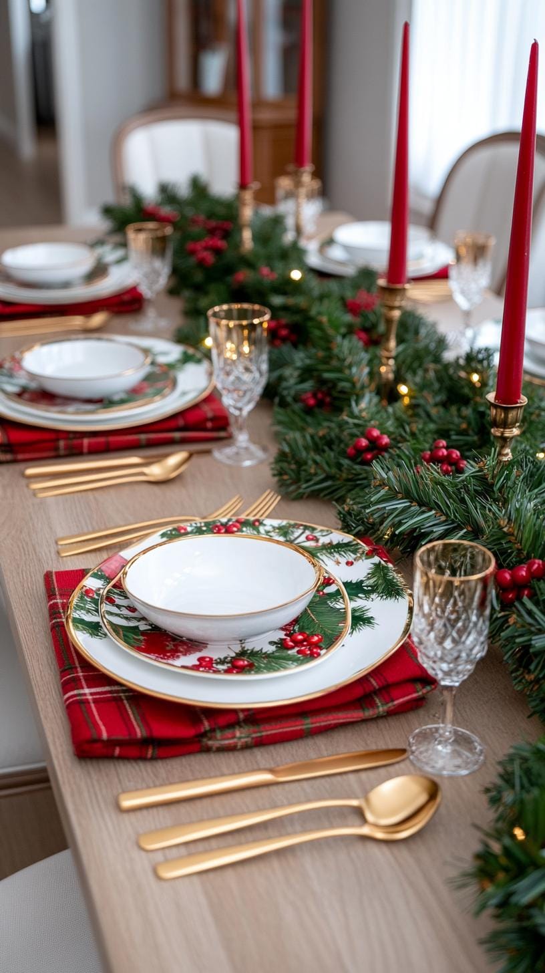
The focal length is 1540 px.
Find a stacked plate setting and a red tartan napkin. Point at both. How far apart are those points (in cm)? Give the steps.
Stacked plate setting: at (242, 614), depth ≈ 108.2 cm
Red tartan napkin: at (208, 728), depth ≈ 106.3 cm
Offset in the image plane ≈ 8.0 cm
Depth offset = 108.2 - 106.3 = 1.9 cm
Distance = √(offset in the image plane² + depth offset²) = √(8.0² + 1.9²) = 8.2 cm
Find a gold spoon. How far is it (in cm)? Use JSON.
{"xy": [372, 810], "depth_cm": 100.6}
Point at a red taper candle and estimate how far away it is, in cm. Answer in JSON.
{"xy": [519, 251], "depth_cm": 118.0}
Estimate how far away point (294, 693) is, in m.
1.079
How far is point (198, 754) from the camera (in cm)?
106.3
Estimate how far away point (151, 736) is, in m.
1.053
